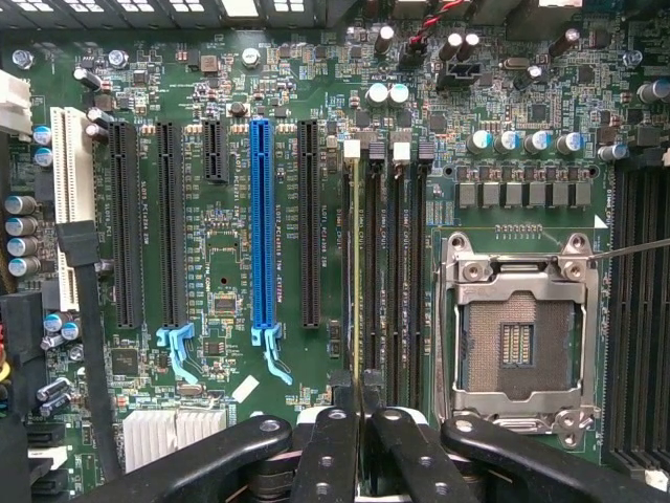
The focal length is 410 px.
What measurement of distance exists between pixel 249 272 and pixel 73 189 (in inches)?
3.20

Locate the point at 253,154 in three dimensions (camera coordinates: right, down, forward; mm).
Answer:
(-34, -44, 177)

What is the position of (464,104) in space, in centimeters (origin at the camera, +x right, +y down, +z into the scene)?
(5.9, -6.9, 18.5)

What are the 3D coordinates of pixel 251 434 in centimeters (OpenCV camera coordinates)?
(-1.9, 4.1, 9.4)

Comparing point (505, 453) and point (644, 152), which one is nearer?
point (505, 453)

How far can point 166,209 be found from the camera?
182 mm

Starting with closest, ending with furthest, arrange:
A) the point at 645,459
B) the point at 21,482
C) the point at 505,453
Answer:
1. the point at 505,453
2. the point at 21,482
3. the point at 645,459

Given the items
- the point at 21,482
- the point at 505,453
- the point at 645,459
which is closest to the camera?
the point at 505,453

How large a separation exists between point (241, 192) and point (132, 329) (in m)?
0.082

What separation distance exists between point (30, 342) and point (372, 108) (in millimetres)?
184

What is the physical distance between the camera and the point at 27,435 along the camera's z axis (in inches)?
7.45

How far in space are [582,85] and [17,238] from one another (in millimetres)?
263

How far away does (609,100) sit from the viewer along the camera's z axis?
18.6cm

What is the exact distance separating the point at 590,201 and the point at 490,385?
95mm

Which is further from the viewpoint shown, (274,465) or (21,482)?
(21,482)

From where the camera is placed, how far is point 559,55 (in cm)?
18.2

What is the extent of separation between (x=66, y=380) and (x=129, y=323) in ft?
0.155

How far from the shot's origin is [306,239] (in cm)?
18.6

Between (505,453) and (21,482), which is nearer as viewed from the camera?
(505,453)

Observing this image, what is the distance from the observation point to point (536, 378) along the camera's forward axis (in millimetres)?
192

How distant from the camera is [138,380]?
0.193 m

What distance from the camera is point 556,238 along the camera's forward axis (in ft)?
0.623

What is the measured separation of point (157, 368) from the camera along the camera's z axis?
193 millimetres
